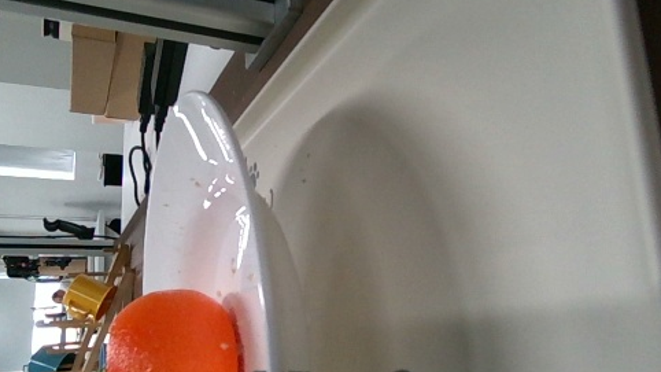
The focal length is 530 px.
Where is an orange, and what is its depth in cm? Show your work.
Location: (173, 343)
Opposite edges: (107, 369), (240, 369)
Span in pixels = 240 - 107 = 133 px
True span ≈ 5.6 cm
Depth = focal length * true span / span in pixels = 530 * 5.6 / 133 = 22.3 cm
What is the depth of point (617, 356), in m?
0.110
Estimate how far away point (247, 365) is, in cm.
22.5
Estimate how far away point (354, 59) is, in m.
0.226
